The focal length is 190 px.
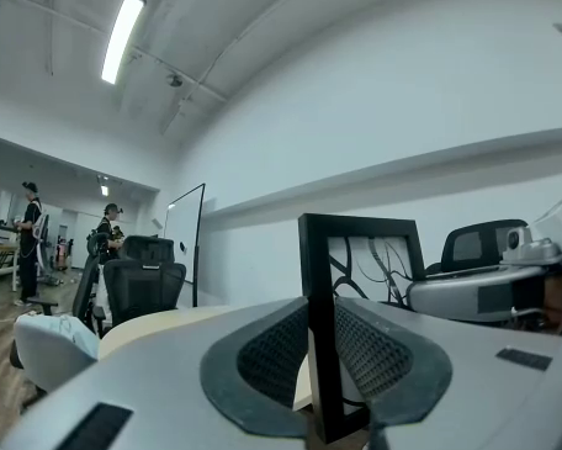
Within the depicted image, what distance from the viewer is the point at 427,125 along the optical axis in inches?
24.04

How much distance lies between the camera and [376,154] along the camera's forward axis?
0.768 m

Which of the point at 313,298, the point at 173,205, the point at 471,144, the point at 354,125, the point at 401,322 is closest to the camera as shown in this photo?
the point at 401,322

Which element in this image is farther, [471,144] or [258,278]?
[258,278]

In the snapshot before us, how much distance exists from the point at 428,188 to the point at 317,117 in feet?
2.626

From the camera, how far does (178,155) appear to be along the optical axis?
3.206 meters

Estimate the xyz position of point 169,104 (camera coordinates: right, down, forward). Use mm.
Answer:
(-1758, -1753, 2361)

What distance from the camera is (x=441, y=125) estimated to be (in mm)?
563

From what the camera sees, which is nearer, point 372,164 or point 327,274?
point 327,274

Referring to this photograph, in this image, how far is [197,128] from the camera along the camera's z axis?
9.171 ft

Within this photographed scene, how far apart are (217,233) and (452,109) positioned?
83.07 inches

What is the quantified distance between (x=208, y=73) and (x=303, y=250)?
8.574ft

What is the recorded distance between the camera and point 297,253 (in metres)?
1.193

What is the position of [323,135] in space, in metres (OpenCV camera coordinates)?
(0.241, -0.539, 1.011)

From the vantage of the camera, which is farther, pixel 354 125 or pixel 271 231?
pixel 271 231

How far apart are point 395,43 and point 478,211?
118.1 cm

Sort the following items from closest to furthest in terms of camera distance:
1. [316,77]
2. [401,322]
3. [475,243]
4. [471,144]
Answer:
[401,322] < [475,243] < [471,144] < [316,77]

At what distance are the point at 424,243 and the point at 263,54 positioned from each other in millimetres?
2335

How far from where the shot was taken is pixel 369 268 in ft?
0.392

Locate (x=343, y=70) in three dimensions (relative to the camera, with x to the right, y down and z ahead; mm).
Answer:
(389, -1070, 991)

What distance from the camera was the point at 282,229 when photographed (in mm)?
1312

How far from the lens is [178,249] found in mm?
1882

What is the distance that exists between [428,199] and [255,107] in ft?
5.579
